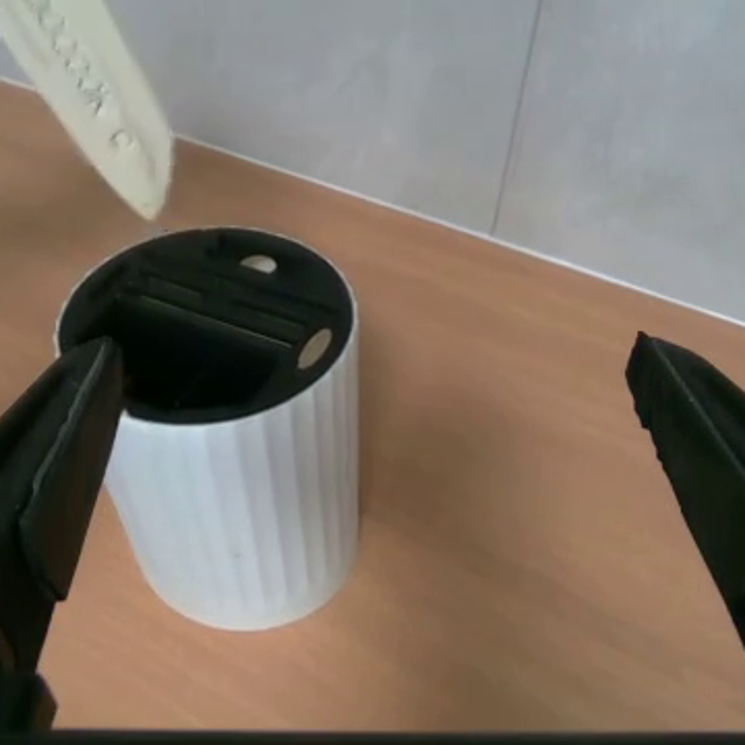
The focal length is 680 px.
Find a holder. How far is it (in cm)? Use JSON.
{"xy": [234, 487], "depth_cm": 31.1}
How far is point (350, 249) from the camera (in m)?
0.696
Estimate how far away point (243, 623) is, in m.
0.407
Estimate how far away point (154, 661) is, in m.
0.404
